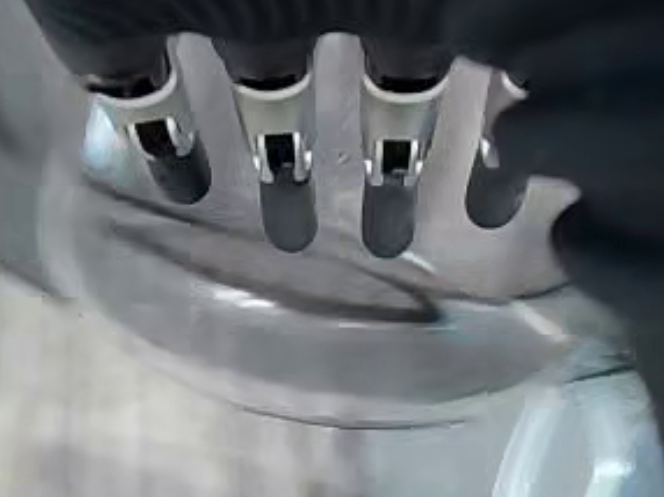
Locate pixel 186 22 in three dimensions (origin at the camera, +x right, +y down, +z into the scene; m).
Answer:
(-0.018, -0.028, 0.096)

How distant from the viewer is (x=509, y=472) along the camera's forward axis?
1.722 ft

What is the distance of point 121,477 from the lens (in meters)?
0.570

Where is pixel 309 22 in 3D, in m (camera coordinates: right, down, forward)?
(-0.003, -0.027, 0.092)

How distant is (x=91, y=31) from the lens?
101 millimetres

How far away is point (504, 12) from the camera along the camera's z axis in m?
0.069

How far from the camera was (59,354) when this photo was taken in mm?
585

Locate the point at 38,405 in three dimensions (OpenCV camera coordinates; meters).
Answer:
(-0.229, 0.123, 0.564)

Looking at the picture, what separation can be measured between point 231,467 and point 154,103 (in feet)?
1.684

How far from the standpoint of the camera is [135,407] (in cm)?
59.6

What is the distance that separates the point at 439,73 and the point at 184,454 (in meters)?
0.517

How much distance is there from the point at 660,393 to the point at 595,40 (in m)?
0.041

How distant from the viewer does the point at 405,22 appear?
3.41 inches

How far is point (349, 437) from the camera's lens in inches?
26.19

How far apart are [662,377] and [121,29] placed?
7.9 cm

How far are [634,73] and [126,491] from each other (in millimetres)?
578

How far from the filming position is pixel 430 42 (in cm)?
8.7
